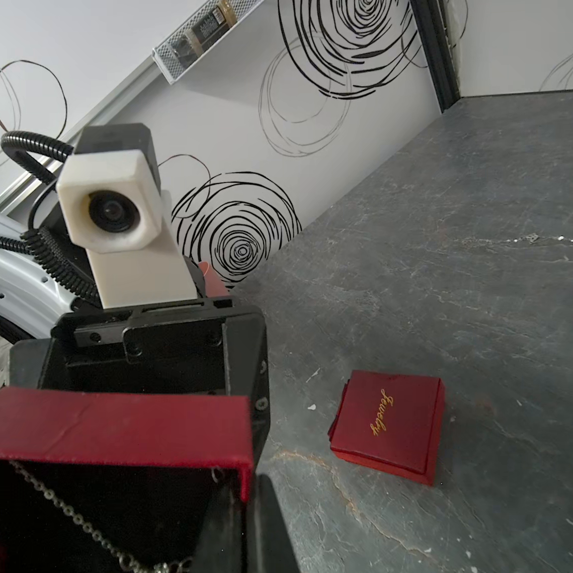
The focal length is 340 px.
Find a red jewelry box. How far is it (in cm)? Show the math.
Location: (384, 432)
Opposite edges: (379, 469), (392, 374)
Span in the image = sqrt((392 - 379)**2 + (469 - 374)**2) = 96 px
True span ~ 8.4 cm
Depth = focal length * true span / span in the image = 340 * 8.4 / 96 = 29.8 cm
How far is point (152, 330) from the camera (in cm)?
16.3
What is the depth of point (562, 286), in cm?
33.1
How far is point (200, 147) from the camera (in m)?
0.67
